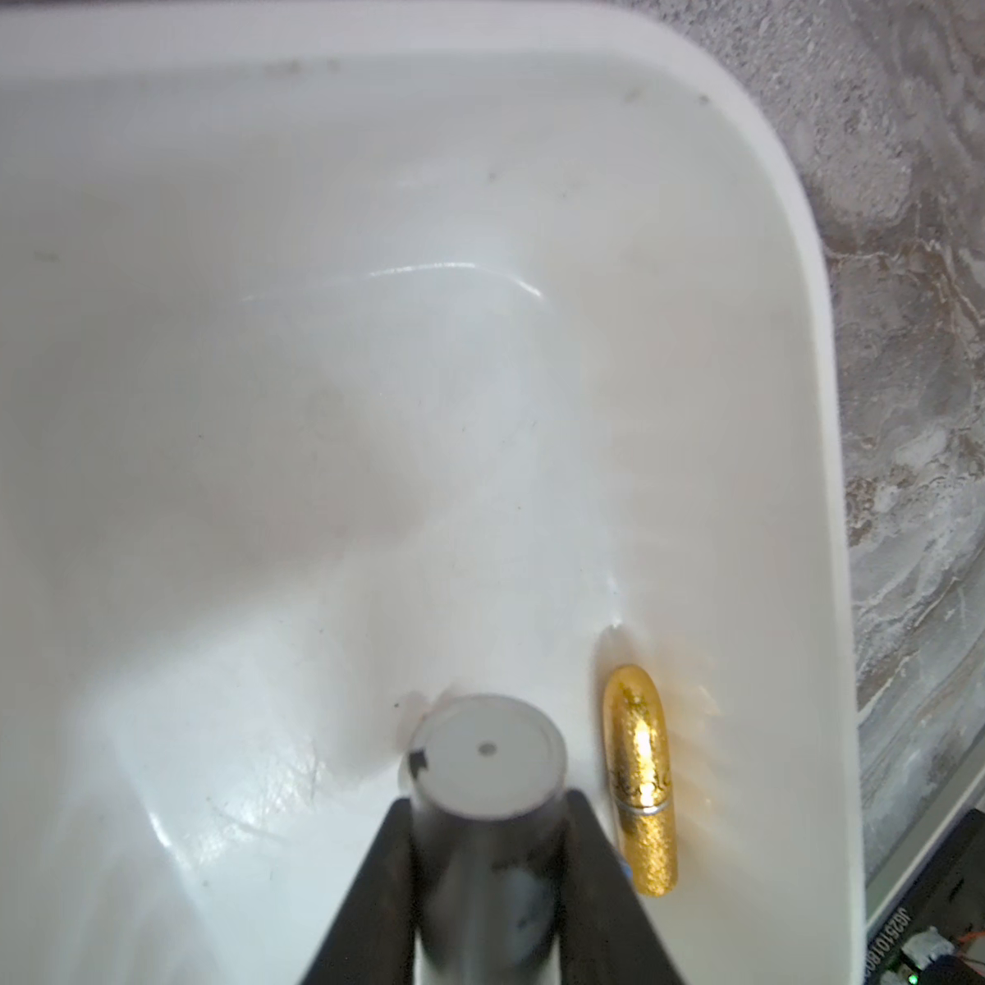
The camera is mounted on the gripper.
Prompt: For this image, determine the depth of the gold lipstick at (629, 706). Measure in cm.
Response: 16.7

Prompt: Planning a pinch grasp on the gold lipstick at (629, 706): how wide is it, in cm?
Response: 1.9

